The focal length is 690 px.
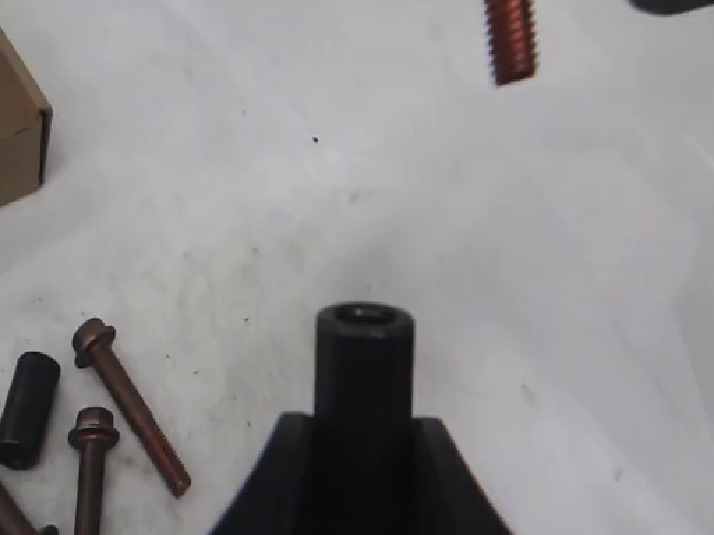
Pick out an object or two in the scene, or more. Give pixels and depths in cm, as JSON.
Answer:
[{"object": "black sleeve", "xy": [361, 378], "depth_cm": 10.3}]

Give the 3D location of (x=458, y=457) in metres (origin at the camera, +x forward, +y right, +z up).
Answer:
(0.103, 0.015, -0.028)

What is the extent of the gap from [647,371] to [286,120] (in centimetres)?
24.7

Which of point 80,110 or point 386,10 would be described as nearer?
point 80,110

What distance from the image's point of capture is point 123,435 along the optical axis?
0.260 m

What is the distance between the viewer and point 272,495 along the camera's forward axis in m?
0.092

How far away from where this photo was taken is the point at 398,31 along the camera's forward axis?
48.8 centimetres

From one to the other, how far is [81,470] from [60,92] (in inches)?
7.69

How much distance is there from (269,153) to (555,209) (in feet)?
0.619

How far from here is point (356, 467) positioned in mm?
103

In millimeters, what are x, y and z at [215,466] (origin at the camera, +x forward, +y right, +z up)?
(266, -54, -76)

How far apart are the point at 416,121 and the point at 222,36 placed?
12.9 cm

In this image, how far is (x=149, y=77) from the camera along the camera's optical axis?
1.225 feet

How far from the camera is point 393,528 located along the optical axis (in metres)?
0.105

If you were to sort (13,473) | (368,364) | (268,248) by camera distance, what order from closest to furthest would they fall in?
(368,364), (13,473), (268,248)

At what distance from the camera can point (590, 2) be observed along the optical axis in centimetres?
54.4

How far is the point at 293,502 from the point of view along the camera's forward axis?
3.57 inches

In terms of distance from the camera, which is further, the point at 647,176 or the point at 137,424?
the point at 647,176
